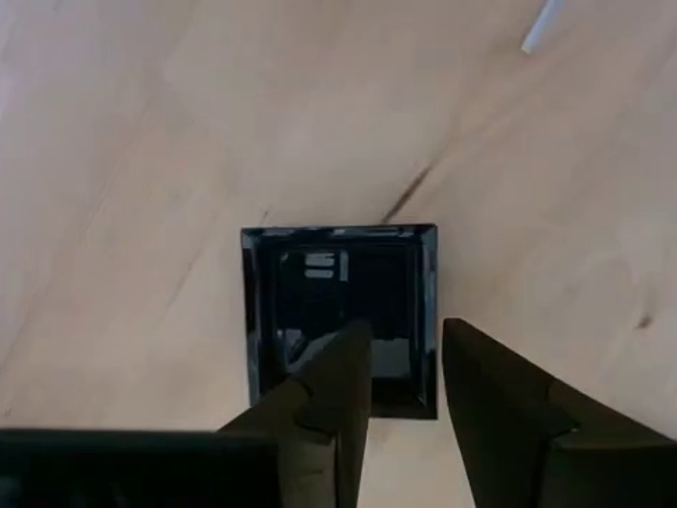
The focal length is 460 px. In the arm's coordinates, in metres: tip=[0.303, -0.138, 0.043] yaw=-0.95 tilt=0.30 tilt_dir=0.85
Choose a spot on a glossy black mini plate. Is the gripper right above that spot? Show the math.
Glossy black mini plate: pixel (332, 275)
Going straight down, the gripper lands at: (389, 311)
Error right in the image ≈ -0.018 m
Error up in the image ≈ 0.012 m
Image right, in the arm's axes = (cos(yaw), sin(yaw)) = (cos(-0.95), sin(-0.95)) = (0.582, -0.813)
Image up, in the arm's axes = (-sin(yaw), cos(yaw)) = (0.813, 0.582)
Move = error right · image right + error up · image up = -0.018 · (0.582, -0.813) + 0.012 · (0.813, 0.582) = (-0.001, 0.022) m
Target = tip + move = (0.303, -0.138) + (-0.001, 0.022) = (0.302, -0.116) m
Distance to move = √((-0.001)² + 0.022²) = 0.022 m
Lined up (within 0.02 m)? 0.022 ≥ 0.02, so no
